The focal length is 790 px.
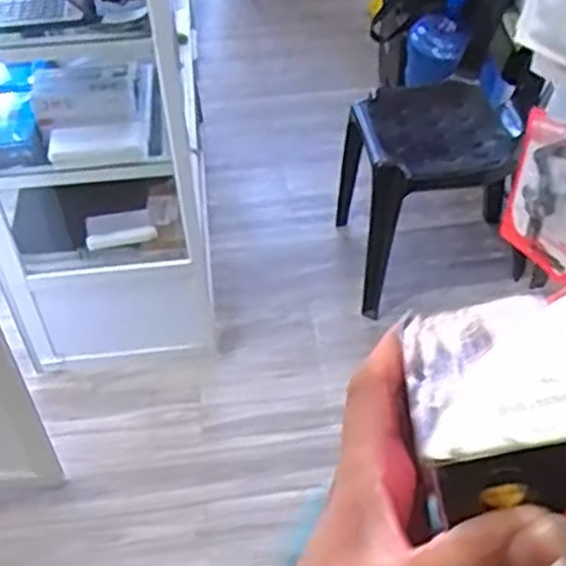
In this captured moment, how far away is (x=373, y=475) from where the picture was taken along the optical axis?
285mm

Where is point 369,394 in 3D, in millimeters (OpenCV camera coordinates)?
(34, 44, 310)

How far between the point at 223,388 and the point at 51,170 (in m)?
0.641

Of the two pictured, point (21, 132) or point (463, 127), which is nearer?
point (21, 132)

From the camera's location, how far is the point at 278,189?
2.308m

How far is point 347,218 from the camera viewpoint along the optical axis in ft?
7.117

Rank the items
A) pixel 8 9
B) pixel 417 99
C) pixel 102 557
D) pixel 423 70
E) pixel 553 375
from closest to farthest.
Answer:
pixel 553 375, pixel 8 9, pixel 102 557, pixel 417 99, pixel 423 70

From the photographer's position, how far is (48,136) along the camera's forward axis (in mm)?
1515

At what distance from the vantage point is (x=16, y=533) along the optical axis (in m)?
1.583

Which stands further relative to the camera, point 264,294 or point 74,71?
point 264,294

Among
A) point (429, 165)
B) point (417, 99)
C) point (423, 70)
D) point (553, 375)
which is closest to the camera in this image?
point (553, 375)

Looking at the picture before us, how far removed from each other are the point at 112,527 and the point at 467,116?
3.907 ft

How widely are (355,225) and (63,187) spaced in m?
0.881

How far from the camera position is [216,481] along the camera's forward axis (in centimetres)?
160.5

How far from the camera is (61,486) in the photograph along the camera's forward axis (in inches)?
64.20

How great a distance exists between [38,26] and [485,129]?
0.982 m

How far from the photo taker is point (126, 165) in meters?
1.522

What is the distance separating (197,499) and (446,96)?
1075 mm

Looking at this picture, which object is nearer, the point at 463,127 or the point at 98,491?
the point at 98,491

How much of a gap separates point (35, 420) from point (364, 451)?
140.0cm

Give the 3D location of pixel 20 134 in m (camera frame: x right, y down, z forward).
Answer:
(-0.475, -0.268, 1.462)

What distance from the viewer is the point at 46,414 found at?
1777mm

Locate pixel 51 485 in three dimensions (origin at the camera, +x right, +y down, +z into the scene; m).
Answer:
(-0.477, 0.419, 1.631)
